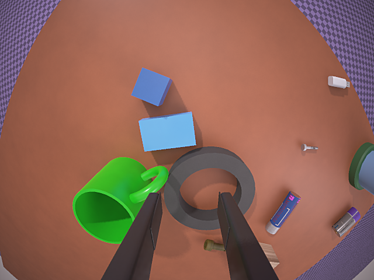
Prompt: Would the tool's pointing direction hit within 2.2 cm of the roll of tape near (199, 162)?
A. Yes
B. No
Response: A

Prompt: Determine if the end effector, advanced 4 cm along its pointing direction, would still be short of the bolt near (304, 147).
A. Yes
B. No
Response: A

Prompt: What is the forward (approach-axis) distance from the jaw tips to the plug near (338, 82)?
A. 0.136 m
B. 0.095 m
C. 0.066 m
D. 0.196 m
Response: B

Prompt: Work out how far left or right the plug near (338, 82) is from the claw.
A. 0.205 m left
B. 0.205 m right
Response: B

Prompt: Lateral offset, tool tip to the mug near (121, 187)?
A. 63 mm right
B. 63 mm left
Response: B

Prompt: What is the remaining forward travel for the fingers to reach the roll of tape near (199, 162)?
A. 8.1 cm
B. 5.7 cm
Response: A

